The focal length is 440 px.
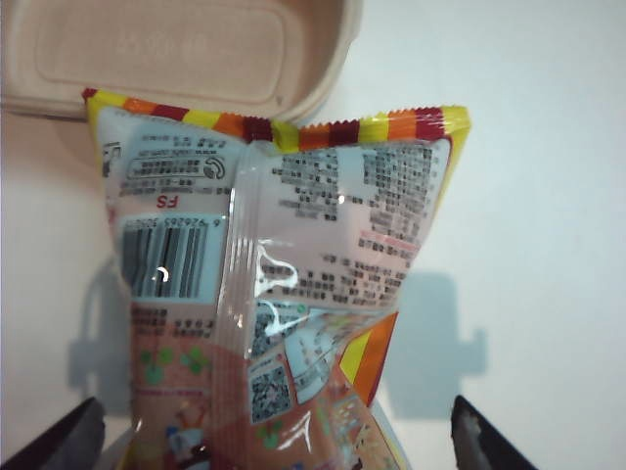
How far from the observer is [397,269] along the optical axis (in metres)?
0.144

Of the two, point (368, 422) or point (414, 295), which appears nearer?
point (368, 422)

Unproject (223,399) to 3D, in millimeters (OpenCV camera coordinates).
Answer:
(-24, 42, 114)

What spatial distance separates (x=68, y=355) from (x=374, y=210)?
0.164 meters

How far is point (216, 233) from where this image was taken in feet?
0.409

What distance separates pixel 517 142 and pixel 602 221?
5.4 cm

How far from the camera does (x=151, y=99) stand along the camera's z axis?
22.0cm

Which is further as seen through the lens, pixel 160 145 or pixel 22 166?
pixel 22 166

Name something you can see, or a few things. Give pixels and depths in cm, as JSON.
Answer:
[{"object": "box", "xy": [175, 54], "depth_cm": 22.4}]

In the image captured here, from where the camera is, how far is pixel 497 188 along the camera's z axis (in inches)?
8.45

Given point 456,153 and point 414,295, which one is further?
point 414,295

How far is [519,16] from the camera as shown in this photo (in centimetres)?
22.7

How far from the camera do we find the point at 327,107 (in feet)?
0.729

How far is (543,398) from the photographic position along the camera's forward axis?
0.660ft

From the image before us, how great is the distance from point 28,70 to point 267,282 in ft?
0.617

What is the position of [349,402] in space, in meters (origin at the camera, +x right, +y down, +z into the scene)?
(0.010, 0.056, 0.149)

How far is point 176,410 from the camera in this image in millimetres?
114

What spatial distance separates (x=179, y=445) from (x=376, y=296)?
6.8 centimetres
